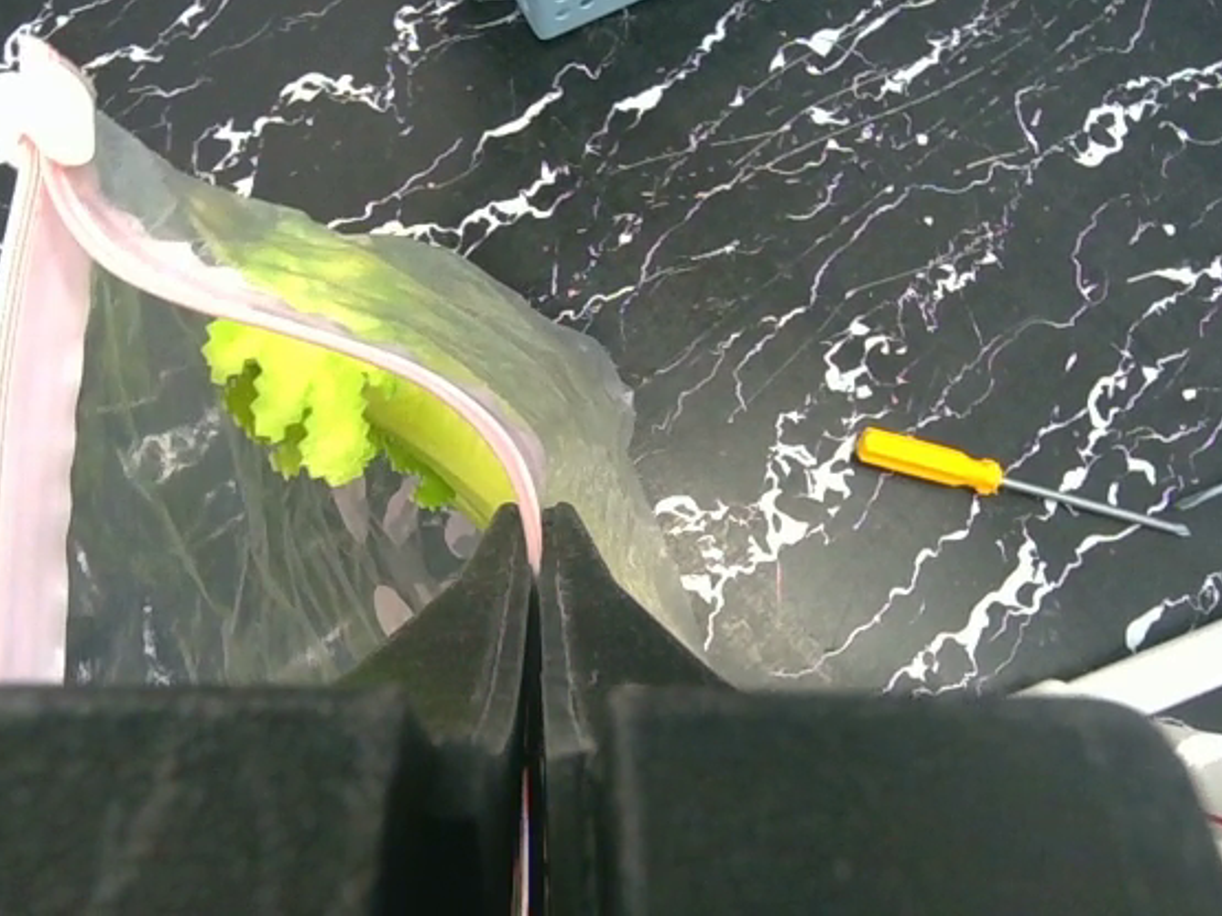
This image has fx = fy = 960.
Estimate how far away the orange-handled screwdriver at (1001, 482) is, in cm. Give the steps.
Physical size ≈ 16.7 cm
Edge pixels: (857, 442), (1188, 534)
Size in the image = √((1188 - 857)² + (534 - 442)²) = 344 px
Depth = focal length × physical size / size in the image = 960 × 16.7 / 344 = 46.6 cm
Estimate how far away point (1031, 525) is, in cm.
46.7
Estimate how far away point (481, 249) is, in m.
0.519
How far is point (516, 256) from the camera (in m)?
0.517
